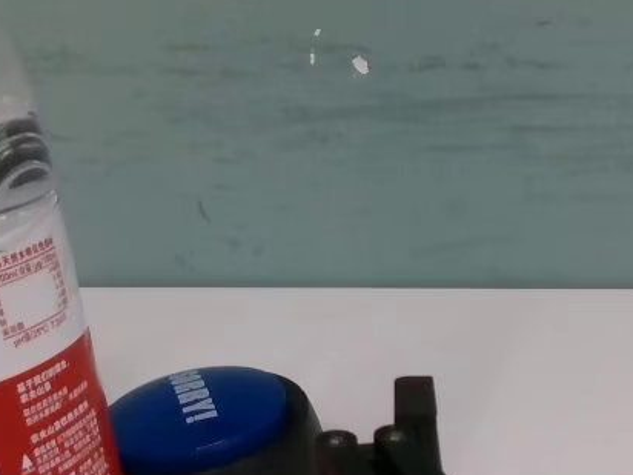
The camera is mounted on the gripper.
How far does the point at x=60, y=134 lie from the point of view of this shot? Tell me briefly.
Looking through the camera, the point at x=60, y=134 is about 0.564 m away.
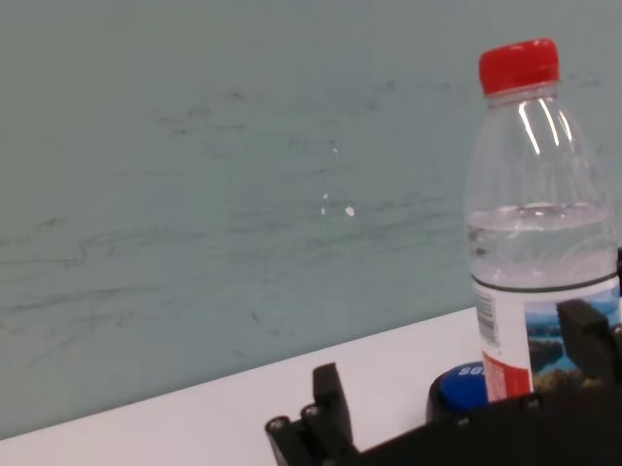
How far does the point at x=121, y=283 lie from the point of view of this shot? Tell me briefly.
Looking through the camera, the point at x=121, y=283 is about 0.486 m away.
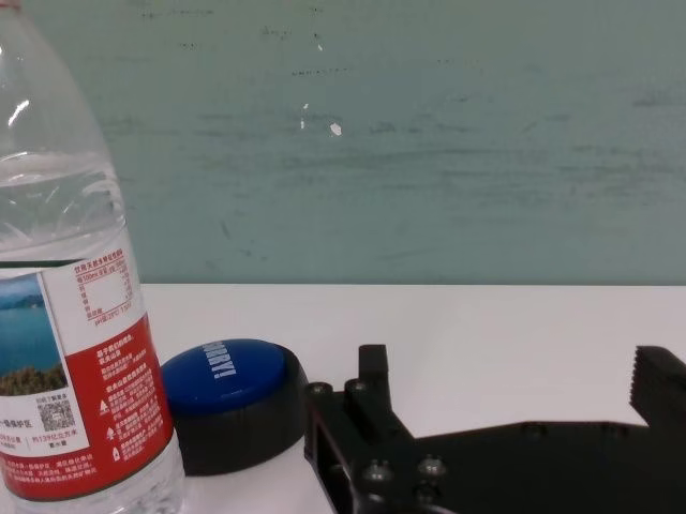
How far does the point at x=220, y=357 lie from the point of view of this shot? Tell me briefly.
Looking through the camera, the point at x=220, y=357 is about 0.324 m away.
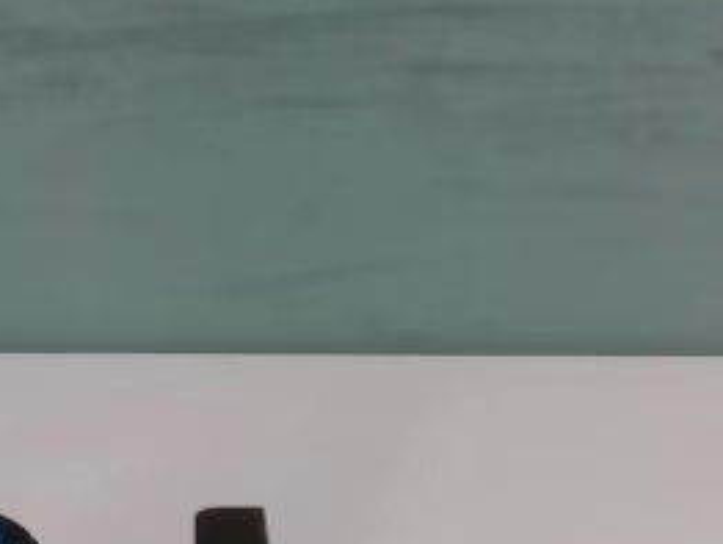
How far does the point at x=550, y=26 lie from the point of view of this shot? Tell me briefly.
Looking through the camera, the point at x=550, y=26 is about 0.472 m away.
